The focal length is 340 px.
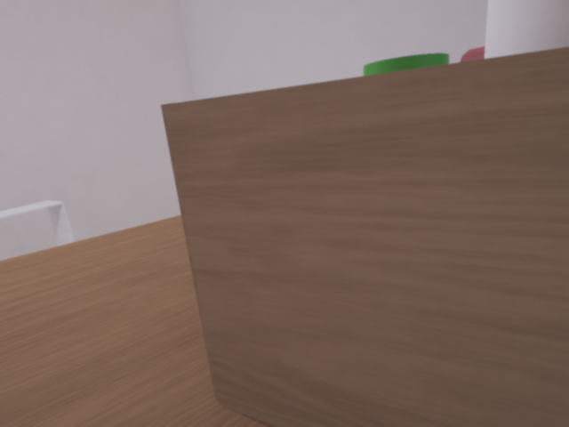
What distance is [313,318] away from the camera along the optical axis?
0.257 meters

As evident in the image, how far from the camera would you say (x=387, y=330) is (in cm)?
23.2

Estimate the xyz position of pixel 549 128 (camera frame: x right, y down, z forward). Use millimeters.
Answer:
(127, -41, 161)

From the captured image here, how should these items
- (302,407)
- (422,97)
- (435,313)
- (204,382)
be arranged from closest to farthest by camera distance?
(422,97) < (435,313) < (302,407) < (204,382)

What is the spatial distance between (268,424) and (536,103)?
32.4 cm

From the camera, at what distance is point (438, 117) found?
181 millimetres

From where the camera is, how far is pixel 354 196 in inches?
8.44

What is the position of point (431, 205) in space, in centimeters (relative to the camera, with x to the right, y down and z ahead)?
(8.6, -0.4, 19.5)

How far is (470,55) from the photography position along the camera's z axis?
559mm

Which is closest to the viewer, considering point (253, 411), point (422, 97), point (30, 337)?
point (422, 97)

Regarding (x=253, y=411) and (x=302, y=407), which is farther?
(x=253, y=411)

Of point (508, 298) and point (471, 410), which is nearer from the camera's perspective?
point (508, 298)

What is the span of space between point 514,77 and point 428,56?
0.388 feet

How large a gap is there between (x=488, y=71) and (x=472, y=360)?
169mm

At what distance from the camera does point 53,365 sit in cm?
42.7

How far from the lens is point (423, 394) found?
23.3 cm

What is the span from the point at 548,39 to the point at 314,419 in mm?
316

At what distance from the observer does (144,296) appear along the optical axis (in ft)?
1.905

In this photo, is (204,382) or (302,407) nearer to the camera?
(302,407)

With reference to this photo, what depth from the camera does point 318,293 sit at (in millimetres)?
248

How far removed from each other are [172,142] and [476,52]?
21.29 inches

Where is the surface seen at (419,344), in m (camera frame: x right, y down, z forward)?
(0.090, 0.087, 0.224)

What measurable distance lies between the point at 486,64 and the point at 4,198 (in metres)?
2.835
